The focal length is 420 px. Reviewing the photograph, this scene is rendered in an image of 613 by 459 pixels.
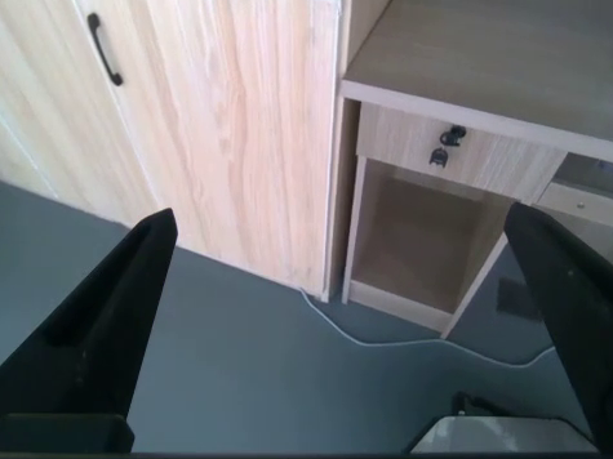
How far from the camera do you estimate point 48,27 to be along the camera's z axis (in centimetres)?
73.9

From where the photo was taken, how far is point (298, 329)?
1.132 metres

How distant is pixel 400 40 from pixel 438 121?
6.57 inches

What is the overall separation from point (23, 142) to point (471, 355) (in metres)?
1.275

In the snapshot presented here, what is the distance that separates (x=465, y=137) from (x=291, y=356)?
70.9 centimetres

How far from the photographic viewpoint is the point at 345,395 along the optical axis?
1.025m

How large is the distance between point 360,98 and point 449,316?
63.6 cm

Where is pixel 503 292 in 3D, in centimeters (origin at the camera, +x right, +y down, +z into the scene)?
(55.9, 18.0, 119.8)

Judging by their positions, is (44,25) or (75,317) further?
(44,25)

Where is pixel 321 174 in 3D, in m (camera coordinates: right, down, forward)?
(0.028, -0.097, 0.773)

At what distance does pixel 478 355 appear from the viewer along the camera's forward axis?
3.600 feet

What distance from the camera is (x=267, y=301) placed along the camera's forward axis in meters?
1.185

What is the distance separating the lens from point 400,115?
0.639 meters

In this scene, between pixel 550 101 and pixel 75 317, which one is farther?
pixel 550 101

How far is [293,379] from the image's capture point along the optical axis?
3.437 feet

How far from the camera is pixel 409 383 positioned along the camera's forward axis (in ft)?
3.438

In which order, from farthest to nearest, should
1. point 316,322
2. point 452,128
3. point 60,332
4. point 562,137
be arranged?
point 316,322 > point 452,128 > point 562,137 > point 60,332

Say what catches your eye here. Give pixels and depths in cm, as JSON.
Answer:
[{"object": "grey floor", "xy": [209, 347], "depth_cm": 109.6}, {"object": "cabinet", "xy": [235, 128], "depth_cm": 75.8}, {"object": "drawer", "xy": [458, 152], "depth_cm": 65.0}]
